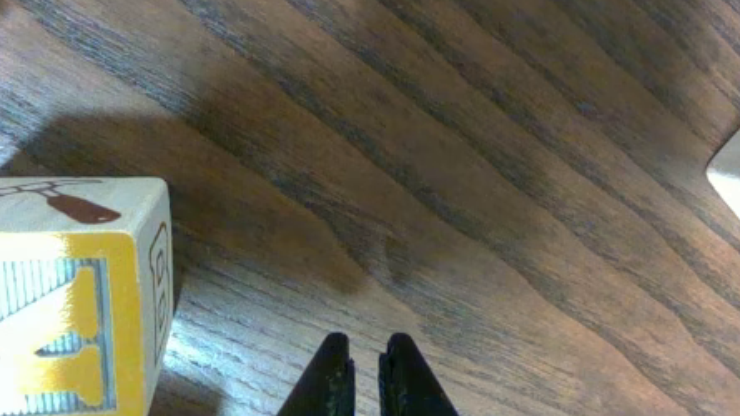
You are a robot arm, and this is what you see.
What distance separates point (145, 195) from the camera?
8.3 centimetres.
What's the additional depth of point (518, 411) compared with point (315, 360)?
4.4 centimetres.
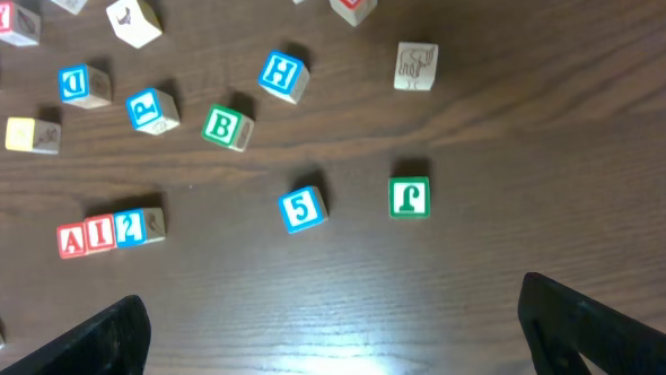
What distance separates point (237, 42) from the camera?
33.4 centimetres.
